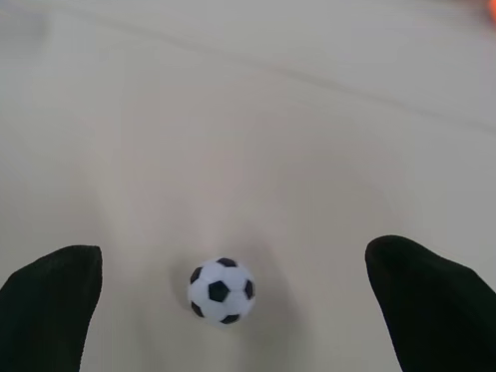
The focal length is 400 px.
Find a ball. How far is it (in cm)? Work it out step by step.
Location: (222, 283)
Opposite edges: (221, 257), (221, 324)
Size in pixels = 324 - 257 = 67 px
Actual size: about 2.3 cm
Distance = focal length * actual size / size in pixels = 400 * 2.3 / 67 = 13.7 cm
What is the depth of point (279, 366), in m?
0.13
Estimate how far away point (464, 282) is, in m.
0.07
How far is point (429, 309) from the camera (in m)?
0.07
